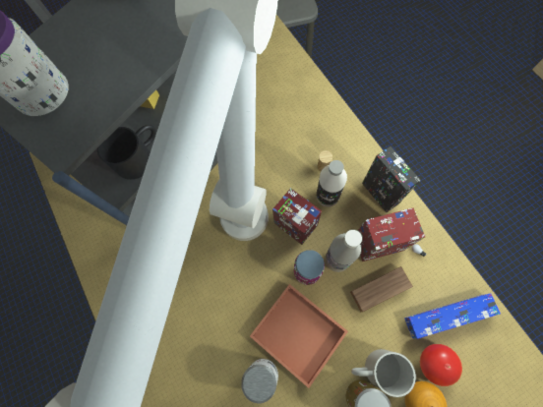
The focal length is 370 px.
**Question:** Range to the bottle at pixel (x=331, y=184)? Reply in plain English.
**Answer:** 797 mm or so.

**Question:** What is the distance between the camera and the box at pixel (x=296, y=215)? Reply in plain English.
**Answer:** Estimated at 797 mm.

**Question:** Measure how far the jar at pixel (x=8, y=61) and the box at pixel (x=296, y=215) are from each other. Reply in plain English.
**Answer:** Around 551 mm.

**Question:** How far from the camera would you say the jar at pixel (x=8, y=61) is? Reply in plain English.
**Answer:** The depth is 473 mm.

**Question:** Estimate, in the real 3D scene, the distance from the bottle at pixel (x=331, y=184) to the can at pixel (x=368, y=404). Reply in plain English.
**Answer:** About 422 mm apart.

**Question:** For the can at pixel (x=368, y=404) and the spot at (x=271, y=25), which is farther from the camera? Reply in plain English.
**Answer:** I'd go with the can at pixel (x=368, y=404).

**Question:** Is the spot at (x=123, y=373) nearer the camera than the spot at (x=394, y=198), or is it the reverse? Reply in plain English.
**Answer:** Should be the spot at (x=123, y=373).

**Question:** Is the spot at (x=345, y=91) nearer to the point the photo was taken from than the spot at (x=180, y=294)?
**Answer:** no

